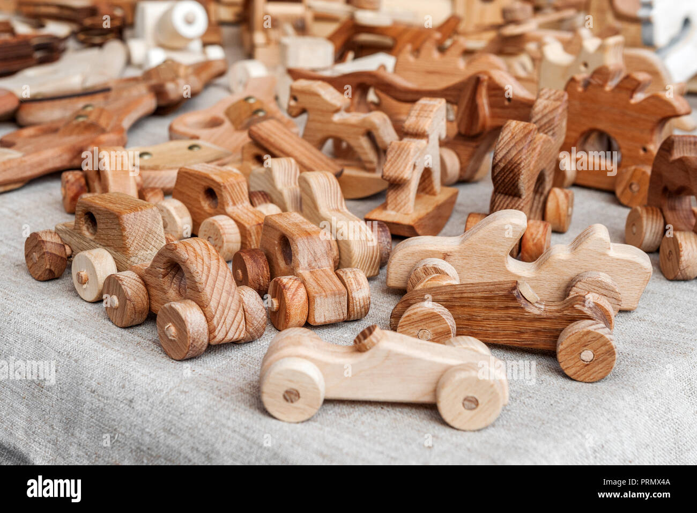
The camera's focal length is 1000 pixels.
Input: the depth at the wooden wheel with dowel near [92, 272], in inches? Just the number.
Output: 23.8
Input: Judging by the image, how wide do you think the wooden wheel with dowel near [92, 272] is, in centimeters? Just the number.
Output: 3.2
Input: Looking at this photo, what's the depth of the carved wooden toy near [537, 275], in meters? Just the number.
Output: 0.618
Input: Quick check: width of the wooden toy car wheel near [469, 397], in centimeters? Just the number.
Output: 3.5
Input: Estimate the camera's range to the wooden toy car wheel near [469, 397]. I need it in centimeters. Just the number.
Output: 49.9
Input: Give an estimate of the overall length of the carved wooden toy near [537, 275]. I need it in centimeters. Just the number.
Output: 15.9
